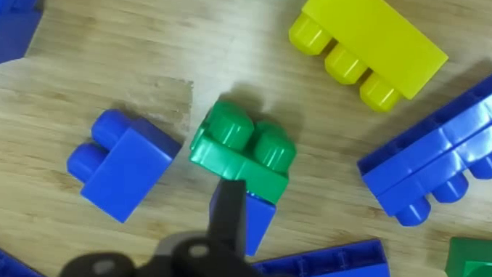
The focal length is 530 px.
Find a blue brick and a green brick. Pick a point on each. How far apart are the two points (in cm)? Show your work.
Blue brick: pixel (119, 165), depth: about 36.3 cm
Green brick: pixel (244, 150), depth: about 34.2 cm
Difference in the image plane: about 8.8 cm
Depth difference = 36.3 - 34.2 = 2.1 cm
Straight-line distance = sqrt(difference in the image plane^2 + depth difference^2) = sqrt(8.8^2 + 2.1^2) = 9.0 cm
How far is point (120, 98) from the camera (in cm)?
38.5
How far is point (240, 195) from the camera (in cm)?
14.6
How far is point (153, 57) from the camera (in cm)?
37.7
